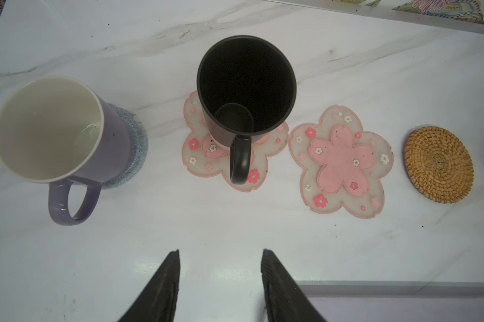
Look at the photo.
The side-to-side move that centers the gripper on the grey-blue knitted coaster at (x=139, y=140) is 10.9 centimetres to the left.
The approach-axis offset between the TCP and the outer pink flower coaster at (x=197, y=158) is 15.8 centimetres.
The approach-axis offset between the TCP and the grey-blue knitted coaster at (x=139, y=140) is 16.3 centimetres.
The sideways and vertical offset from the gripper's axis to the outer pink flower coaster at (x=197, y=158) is 3.2 centimetres to the left and 2.3 centimetres down.
